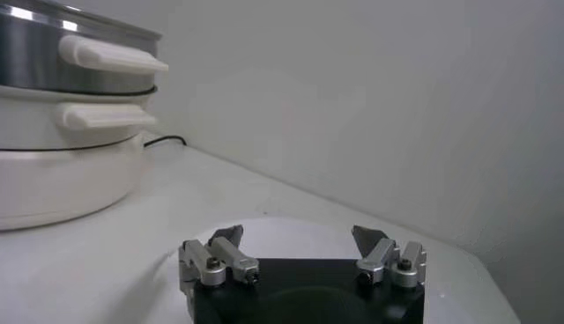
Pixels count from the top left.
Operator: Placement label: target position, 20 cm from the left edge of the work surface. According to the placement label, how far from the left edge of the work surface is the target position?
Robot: 20 cm
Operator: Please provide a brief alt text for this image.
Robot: A metal and black gripper faces a white surface, with a tiered, round container with pale handles at the left.
Operator: please estimate depth for the surface at (x=471, y=283)
Robot: about 16.9 inches
Operator: Range to the steamer located at (x=71, y=89)?
Robot: about 10.4 inches
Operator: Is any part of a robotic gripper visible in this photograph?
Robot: Yes, it is visible.
Operator: What distance is there between the surface at (x=489, y=89) and the surface at (x=428, y=14)?
Robot: about 6.1 inches
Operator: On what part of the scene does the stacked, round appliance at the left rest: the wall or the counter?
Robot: Counter
